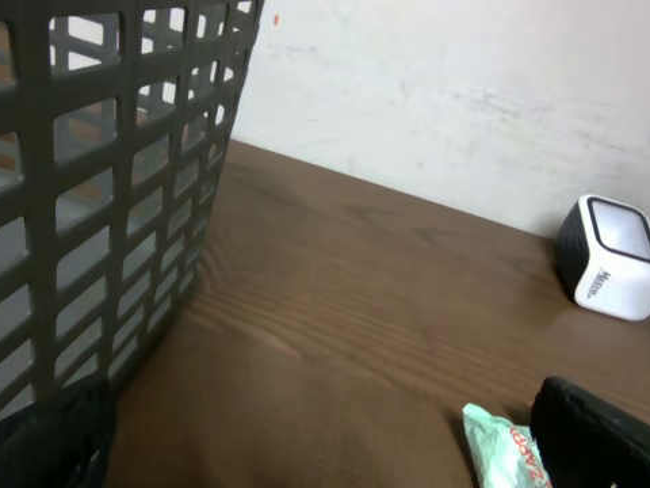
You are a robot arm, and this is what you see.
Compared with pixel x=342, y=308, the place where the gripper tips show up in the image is lower.
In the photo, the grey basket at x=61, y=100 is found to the left of the gripper.
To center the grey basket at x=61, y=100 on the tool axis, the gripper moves 63 millimetres to the left and 57 millimetres up.
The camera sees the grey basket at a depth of 107 millimetres.
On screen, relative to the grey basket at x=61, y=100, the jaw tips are lower.
